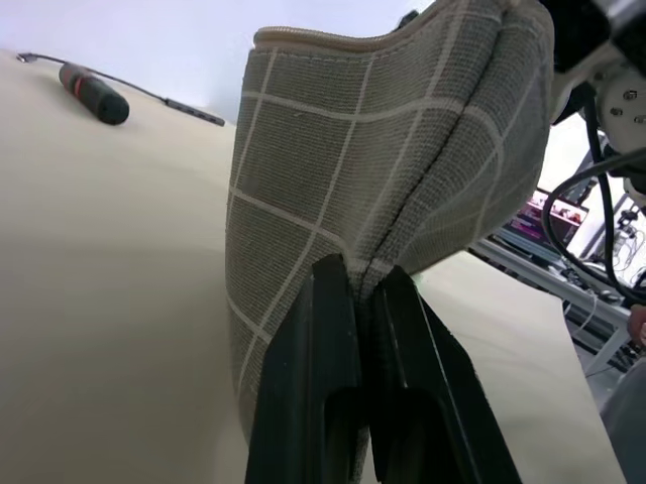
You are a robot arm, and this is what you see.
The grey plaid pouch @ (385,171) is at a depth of 8.4 cm.
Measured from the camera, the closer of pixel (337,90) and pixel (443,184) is pixel (443,184).
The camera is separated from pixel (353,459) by 6.4 cm.
